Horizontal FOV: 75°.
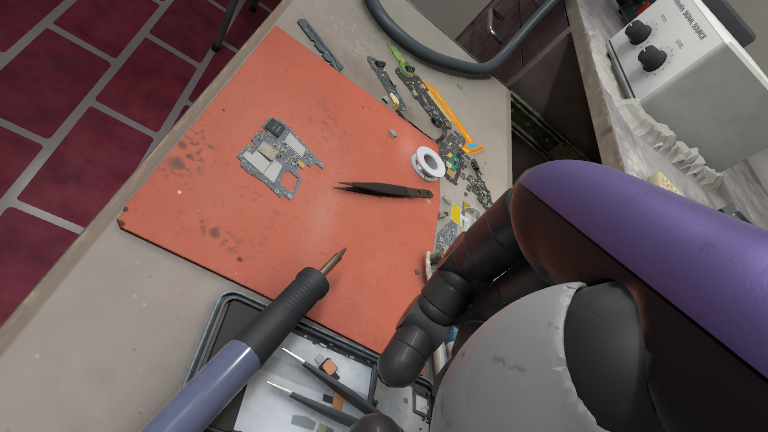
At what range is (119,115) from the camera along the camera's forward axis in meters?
1.141

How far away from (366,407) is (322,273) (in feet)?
0.269

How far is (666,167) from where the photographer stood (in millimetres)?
531

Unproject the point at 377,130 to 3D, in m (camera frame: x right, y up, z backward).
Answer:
(-0.006, 0.080, -0.467)

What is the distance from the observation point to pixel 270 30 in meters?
0.450

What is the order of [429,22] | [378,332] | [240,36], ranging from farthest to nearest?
[240,36], [429,22], [378,332]

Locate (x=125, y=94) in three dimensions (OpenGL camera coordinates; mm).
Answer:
(-614, 289, -1181)

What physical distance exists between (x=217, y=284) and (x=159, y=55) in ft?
4.028

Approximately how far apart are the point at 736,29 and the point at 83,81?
1295 millimetres

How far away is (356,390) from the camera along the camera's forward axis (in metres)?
0.302

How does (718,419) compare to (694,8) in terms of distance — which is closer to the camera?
(718,419)

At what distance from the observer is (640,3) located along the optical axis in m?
0.857

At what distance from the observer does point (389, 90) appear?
522 mm

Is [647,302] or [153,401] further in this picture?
[153,401]

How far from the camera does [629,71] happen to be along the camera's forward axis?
58.2 cm

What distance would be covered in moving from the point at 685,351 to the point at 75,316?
247 mm

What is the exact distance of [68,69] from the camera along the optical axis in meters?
1.122

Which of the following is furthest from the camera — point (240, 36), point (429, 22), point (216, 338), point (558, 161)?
point (240, 36)

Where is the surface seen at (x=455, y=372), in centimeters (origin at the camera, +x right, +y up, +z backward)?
(2.1, -4.6, -14.5)

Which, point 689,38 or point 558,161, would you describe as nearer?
point 558,161

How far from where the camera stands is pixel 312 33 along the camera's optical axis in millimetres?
486

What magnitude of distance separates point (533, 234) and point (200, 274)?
193mm

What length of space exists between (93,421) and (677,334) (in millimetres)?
230
